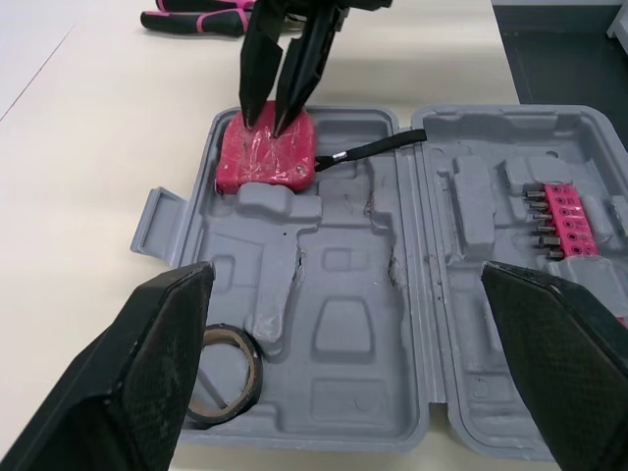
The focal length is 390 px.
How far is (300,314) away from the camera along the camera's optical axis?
0.190m

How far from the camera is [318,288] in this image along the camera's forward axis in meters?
0.197

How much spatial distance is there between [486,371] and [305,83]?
171 millimetres

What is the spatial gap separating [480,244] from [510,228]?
0.029 metres

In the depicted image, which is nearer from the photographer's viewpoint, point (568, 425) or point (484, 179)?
point (568, 425)

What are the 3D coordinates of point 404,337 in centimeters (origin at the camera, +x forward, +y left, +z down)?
(17.1, -4.0, 4.5)

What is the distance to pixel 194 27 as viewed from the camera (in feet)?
1.121

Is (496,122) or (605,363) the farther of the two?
(496,122)

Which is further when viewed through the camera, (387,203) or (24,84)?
(24,84)

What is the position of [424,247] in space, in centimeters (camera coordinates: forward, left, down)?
(19.1, -5.5, 0.6)

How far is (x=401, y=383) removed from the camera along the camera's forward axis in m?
0.166

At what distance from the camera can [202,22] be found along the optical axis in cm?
33.8

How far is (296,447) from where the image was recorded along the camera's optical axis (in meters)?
0.145

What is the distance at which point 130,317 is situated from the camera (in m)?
0.067

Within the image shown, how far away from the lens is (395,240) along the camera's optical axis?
19.7 cm

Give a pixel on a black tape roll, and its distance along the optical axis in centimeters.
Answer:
(223,377), 16.8 centimeters

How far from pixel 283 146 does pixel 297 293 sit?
0.290ft

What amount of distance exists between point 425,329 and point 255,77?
0.533ft
